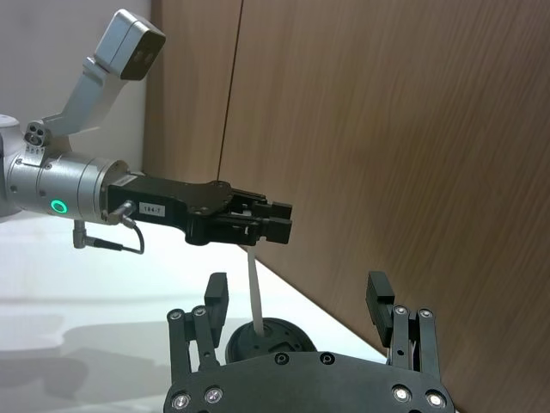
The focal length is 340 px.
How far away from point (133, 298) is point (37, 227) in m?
0.280

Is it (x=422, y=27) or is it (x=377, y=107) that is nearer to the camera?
(x=422, y=27)

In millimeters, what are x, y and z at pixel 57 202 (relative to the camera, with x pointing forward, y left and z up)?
(266, 174, 3)

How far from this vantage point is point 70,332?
413 millimetres

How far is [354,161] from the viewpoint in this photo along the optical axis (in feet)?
1.554

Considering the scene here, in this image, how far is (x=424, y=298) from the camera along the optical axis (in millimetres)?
429

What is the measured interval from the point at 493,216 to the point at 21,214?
0.777 meters

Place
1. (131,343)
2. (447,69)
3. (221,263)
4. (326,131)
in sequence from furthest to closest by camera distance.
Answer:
(221,263)
(326,131)
(131,343)
(447,69)

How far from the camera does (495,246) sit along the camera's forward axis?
0.363 metres

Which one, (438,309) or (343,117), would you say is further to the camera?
(343,117)

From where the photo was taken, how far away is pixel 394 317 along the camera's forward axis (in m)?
0.145

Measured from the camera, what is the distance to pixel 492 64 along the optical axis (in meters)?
0.341

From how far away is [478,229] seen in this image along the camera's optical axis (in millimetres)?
373

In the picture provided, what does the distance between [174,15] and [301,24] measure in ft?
1.245

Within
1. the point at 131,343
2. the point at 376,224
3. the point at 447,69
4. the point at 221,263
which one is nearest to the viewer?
the point at 447,69

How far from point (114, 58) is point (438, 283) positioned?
41.0cm

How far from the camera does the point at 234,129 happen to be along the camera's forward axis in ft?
2.142

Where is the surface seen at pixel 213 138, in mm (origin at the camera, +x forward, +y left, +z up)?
(704, 131, 141)

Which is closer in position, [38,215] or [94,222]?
[94,222]

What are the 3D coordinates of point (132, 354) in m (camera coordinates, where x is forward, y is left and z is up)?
(0.400, 0.172, -0.177)

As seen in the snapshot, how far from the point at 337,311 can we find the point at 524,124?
35.4 centimetres

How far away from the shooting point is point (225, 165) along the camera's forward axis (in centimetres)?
69.0

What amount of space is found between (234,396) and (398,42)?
1.411 feet
